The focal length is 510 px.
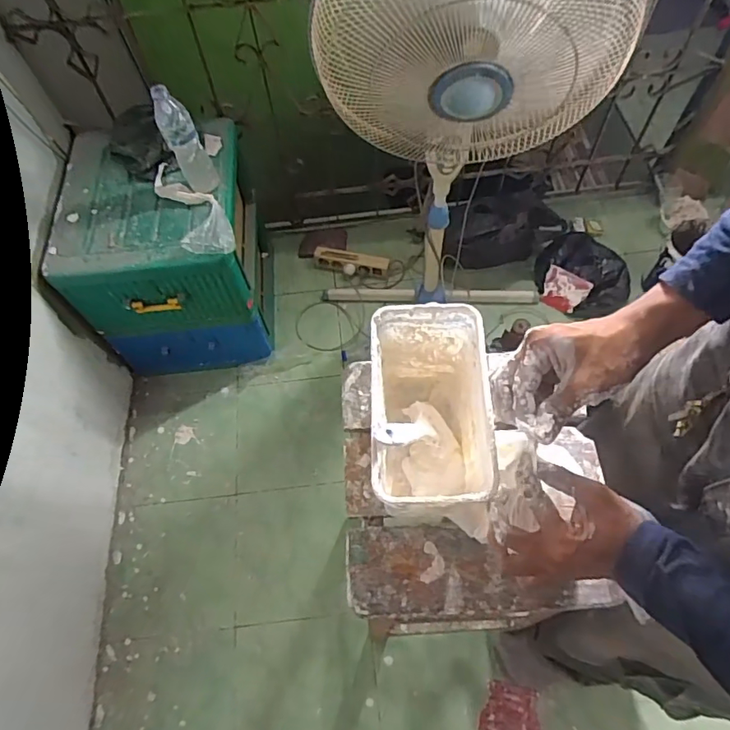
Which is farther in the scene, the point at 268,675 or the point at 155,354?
the point at 155,354

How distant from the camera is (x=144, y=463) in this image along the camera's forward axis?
132.7cm

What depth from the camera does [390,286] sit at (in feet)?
5.045

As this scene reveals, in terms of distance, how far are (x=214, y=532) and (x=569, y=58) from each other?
3.796ft

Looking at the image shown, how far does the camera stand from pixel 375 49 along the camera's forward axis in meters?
0.650

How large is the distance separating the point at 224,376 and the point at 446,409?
925 mm

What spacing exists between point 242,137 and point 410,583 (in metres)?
1.164

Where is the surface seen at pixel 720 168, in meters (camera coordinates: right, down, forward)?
(1.102, -0.611, 1.595)

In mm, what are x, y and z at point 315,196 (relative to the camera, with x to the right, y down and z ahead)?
(-145, -493, 1500)

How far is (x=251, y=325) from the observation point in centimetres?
133.6

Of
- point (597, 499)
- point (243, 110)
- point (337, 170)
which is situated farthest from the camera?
point (337, 170)

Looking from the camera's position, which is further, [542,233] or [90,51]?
[542,233]

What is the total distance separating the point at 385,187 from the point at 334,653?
1.232m

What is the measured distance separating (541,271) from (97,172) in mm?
1209

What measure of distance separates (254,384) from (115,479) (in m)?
0.414

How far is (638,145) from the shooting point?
160.6cm

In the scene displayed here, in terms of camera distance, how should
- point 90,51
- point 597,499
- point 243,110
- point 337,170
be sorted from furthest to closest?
point 337,170, point 243,110, point 90,51, point 597,499

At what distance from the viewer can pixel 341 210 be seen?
1598 millimetres

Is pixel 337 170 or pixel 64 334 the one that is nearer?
pixel 64 334

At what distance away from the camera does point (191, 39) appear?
43.05 inches

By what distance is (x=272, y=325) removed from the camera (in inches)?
61.19

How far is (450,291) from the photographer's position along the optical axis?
1.499 m

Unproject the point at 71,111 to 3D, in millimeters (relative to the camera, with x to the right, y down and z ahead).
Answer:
(-664, -575, 1165)
